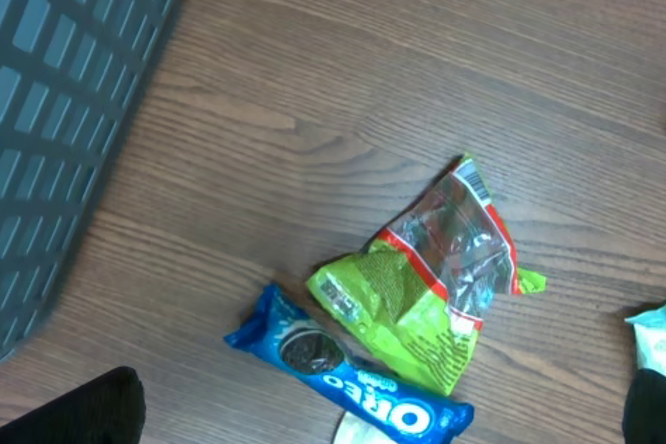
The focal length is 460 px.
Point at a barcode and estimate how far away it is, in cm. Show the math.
Pixel: (467, 173)
Edge pixels: (460, 164), (490, 197)
Span in pixels = √((490 - 460)² + (197 - 164)²) = 45 px
Real span ≈ 3.4 cm
Depth = focal length × real span / span in pixels = 460 × 3.4 / 45 = 34.8 cm
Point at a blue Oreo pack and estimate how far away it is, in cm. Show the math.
Pixel: (420, 419)
Edge pixels: (253, 314), (452, 439)
Span in pixels = √((452 - 253)² + (439 - 314)²) = 235 px
Real span ≈ 18.1 cm
Depth = focal length × real span / span in pixels = 460 × 18.1 / 235 = 35.4 cm
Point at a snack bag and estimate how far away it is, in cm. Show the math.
Pixel: (408, 292)
Edge pixels: (366, 346), (507, 235)
Span in pixels = √((507 - 366)² + (346 - 235)²) = 179 px
Real span ≈ 13.9 cm
Depth = focal length × real span / span in pixels = 460 × 13.9 / 179 = 35.7 cm
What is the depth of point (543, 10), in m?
0.388
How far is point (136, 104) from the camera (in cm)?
35.2
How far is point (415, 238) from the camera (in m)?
0.355
